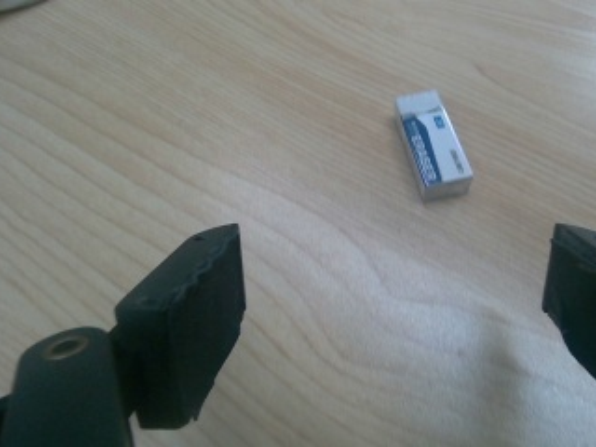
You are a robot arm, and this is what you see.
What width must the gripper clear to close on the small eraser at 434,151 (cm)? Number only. 1.9
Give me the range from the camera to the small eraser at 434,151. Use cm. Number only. 14.7
